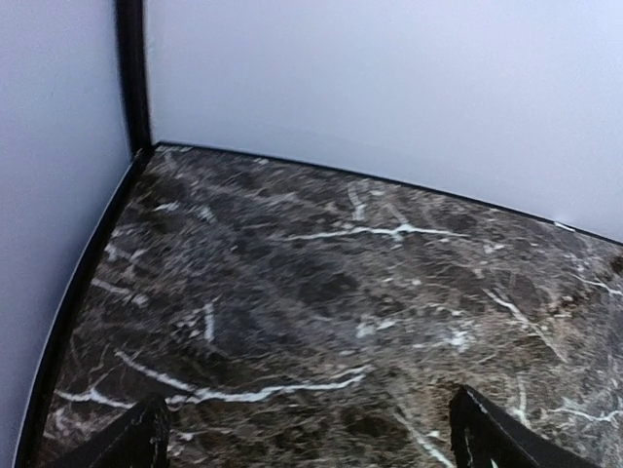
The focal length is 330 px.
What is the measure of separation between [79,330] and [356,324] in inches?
10.71

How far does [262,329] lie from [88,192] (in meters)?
0.265

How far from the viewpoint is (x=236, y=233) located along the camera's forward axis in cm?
36.8

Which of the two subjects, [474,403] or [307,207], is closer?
[474,403]

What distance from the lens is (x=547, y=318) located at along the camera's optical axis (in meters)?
0.374

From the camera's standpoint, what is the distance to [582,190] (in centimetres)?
49.5

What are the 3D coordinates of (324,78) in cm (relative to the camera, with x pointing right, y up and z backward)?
(2.7, 20.0, -39.5)

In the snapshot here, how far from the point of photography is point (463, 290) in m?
0.379

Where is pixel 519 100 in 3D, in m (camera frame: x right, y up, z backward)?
(0.313, 0.194, -0.387)

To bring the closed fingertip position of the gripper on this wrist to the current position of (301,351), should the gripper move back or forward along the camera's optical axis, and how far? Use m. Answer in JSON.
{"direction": "forward", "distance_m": 0.203}

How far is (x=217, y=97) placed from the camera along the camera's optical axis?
1.379 ft

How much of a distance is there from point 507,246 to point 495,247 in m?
0.030

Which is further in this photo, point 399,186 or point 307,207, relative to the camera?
point 399,186

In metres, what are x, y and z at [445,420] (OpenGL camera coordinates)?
(0.138, -0.179, -0.270)

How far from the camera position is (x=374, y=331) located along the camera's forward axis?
1.060 ft

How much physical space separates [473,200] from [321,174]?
0.922 ft

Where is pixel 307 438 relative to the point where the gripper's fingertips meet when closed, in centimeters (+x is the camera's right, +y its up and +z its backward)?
(0.1, -11.5, -15.2)

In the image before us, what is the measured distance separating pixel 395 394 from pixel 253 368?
0.135 m

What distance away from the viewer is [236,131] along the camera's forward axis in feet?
1.514

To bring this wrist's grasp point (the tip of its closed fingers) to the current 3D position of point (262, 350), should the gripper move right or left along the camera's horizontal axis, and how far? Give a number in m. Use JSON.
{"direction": "left", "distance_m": 0.039}

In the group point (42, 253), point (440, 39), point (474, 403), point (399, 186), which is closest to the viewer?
point (474, 403)

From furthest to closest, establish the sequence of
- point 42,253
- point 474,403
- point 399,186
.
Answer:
point 399,186 → point 42,253 → point 474,403

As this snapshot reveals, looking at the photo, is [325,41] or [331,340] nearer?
[331,340]

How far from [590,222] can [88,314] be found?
35.71 inches

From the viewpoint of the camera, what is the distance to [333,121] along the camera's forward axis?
44.4cm

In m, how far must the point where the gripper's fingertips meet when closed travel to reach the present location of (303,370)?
0.203

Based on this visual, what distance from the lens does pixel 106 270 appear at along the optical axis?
0.303 m
